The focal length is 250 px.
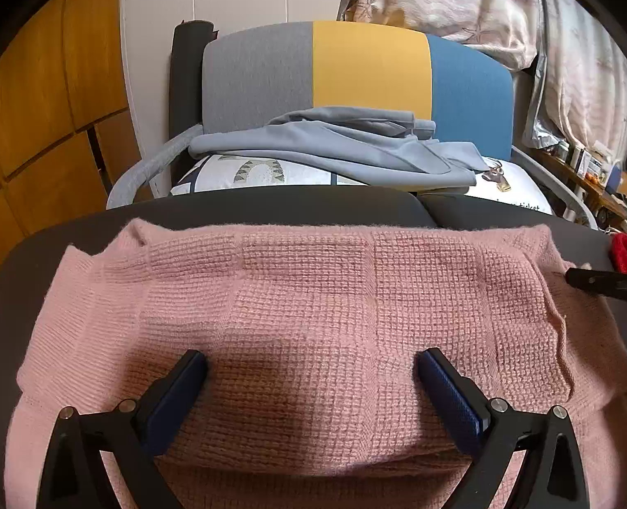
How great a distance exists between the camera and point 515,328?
10.1 centimetres

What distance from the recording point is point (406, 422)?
0.083 metres

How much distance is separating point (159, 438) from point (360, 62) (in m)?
0.873

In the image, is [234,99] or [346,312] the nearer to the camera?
[346,312]

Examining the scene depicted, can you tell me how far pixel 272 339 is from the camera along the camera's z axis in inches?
4.17

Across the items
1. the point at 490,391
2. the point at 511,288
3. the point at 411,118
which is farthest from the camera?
the point at 411,118

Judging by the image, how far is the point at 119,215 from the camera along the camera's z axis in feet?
0.894

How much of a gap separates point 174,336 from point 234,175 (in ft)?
1.592

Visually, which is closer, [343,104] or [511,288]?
[511,288]

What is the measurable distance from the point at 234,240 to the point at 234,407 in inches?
3.45

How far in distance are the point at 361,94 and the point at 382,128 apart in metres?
0.162

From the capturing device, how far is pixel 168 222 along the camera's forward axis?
24.7 centimetres

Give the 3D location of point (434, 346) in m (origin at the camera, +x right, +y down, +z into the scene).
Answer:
(0.059, 0.043, 0.107)

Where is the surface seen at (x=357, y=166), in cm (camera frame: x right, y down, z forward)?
(9.9, -19.8, 54.3)

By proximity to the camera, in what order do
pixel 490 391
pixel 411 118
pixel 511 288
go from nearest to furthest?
1. pixel 490 391
2. pixel 511 288
3. pixel 411 118

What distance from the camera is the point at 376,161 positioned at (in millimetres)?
545

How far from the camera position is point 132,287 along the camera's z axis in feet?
0.463

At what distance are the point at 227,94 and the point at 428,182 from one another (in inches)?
26.24

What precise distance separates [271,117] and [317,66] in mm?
222

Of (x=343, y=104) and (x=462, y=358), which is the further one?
(x=343, y=104)

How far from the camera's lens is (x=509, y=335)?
10.1 centimetres

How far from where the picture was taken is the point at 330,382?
0.299 ft

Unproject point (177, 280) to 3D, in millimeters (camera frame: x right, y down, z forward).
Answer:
(-83, 15, 141)
